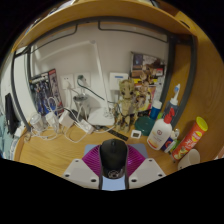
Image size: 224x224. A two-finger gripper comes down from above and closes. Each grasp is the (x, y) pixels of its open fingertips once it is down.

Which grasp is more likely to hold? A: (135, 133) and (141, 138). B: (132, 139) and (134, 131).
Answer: B

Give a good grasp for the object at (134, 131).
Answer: [[130, 132], [141, 138]]

